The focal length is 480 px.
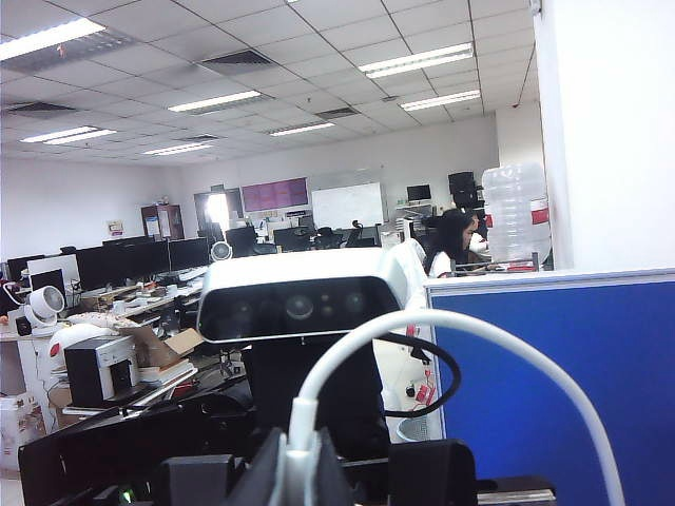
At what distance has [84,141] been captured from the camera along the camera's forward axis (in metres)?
5.195

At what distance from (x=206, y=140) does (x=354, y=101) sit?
6.144 ft

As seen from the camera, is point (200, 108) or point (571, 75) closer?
point (571, 75)

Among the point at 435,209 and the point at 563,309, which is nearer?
the point at 563,309

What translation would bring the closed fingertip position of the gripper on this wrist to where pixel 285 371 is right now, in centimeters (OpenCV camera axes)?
(-1.5, 1.2, 9.9)

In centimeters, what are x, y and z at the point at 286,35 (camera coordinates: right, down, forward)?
(-37.7, -142.2, 316.8)

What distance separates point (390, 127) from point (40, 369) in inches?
179.49

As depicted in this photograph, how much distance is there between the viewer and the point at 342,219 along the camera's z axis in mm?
5743

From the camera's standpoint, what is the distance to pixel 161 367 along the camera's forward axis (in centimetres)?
267.1

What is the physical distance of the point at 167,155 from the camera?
18.758 feet

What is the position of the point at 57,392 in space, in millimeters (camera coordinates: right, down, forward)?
(-1421, 702, 2392)

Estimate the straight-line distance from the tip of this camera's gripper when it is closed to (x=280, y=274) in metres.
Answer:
0.079

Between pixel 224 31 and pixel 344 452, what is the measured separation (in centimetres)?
325.7

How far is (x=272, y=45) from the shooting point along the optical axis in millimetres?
3323

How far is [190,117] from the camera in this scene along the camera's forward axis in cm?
480.6

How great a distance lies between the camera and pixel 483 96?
16.870 ft

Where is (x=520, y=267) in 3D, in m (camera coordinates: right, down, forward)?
(0.667, 0.060, 1.813)

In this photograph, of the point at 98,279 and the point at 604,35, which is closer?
the point at 604,35

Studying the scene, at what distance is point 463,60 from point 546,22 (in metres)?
2.624

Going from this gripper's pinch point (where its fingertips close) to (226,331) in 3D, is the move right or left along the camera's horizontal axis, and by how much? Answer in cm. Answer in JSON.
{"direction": "left", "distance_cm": 3.3}

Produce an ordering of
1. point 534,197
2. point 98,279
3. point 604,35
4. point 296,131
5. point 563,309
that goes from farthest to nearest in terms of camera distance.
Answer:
point 296,131 > point 98,279 > point 534,197 > point 604,35 > point 563,309

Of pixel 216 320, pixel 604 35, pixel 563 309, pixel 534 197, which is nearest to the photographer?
pixel 216 320

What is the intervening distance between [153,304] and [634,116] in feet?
9.256

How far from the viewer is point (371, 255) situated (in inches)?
6.73

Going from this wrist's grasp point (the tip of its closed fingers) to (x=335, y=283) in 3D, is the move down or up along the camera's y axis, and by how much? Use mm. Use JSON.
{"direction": "up", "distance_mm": 26}

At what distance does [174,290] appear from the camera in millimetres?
3556

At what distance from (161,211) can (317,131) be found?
2047 millimetres
